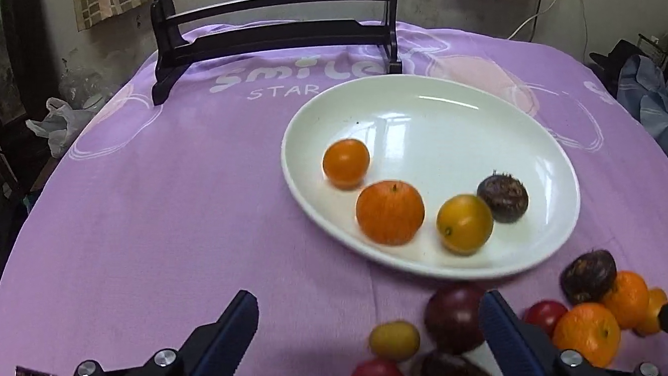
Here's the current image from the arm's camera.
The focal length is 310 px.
> From the camera's perspective, is 'to the left of the dark wrinkled fruit at (588, 277)' a wrong description of where the orange tomato at (346, 162) is?
no
> Starting at the orange tomato at (346, 162) in the picture, which horizontal direction leads toward the dark wrinkled fruit at (588, 277), left or right?
right
> Starting a slow downward pan at the top of the picture, which would a viewer see before the other: the orange tomato at (346, 162) or the dark wrinkled fruit at (588, 277)?
the orange tomato
